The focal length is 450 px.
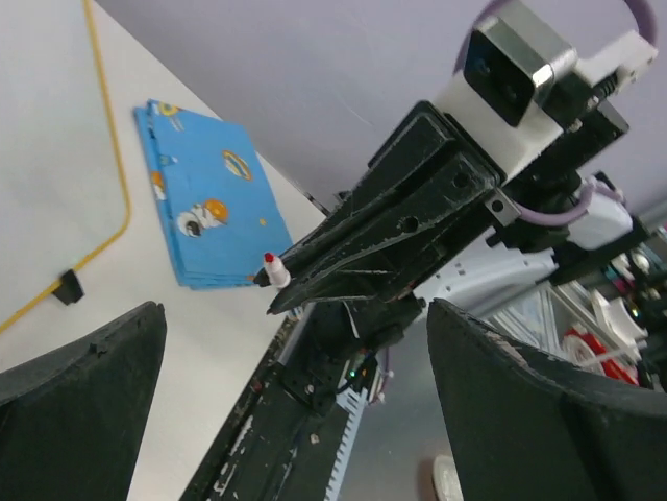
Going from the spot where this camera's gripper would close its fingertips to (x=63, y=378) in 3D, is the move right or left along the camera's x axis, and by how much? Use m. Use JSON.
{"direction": "left", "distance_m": 0.038}

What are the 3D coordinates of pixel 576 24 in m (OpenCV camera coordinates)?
(0.301, -0.281, 0.580)

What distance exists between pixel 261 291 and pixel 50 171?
0.287 metres

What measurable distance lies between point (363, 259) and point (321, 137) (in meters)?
0.565

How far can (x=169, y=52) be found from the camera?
756 millimetres

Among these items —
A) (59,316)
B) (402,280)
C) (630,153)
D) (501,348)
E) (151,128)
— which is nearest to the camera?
(501,348)

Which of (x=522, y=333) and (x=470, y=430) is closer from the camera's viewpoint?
(x=470, y=430)

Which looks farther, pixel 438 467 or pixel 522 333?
pixel 522 333

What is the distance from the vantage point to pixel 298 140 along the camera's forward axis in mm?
781

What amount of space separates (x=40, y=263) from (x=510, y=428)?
37.9 centimetres

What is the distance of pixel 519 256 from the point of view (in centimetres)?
54.0

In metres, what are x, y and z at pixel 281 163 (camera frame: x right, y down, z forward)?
(-0.095, -0.158, 0.815)

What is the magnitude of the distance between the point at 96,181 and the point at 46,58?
0.366 feet

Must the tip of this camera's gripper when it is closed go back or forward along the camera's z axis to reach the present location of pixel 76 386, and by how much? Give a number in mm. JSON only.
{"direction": "back", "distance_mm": 64}

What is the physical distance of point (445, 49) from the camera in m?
0.649

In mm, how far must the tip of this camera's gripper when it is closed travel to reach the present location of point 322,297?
101

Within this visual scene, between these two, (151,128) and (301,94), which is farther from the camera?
(301,94)

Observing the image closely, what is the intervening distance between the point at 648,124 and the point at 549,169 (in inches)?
18.20

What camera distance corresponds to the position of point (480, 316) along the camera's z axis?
34.06 inches

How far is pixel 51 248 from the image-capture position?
0.361 metres

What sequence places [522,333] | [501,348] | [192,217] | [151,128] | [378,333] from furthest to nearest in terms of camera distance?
1. [522,333]
2. [151,128]
3. [192,217]
4. [378,333]
5. [501,348]

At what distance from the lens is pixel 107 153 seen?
40.4cm

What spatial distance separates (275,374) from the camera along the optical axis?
1.675ft

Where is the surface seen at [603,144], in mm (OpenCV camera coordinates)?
(155, -61, 270)

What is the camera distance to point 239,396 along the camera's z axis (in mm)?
468

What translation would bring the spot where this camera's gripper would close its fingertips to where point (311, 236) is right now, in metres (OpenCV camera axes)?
(0.001, -0.026, 0.082)

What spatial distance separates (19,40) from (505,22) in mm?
310
